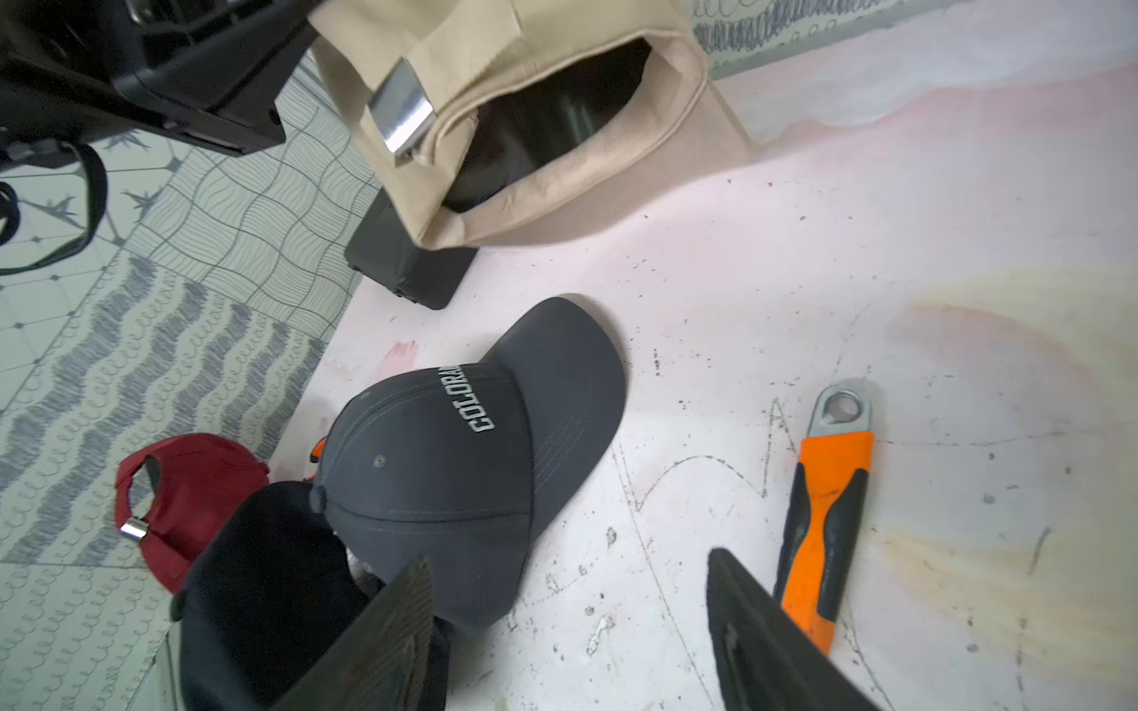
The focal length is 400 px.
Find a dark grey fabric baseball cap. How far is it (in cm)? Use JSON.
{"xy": [460, 450], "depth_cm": 24.9}
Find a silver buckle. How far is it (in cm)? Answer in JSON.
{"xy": [400, 107], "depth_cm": 12.6}
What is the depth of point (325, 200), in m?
0.661
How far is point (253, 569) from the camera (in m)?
0.241
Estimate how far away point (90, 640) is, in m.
0.515
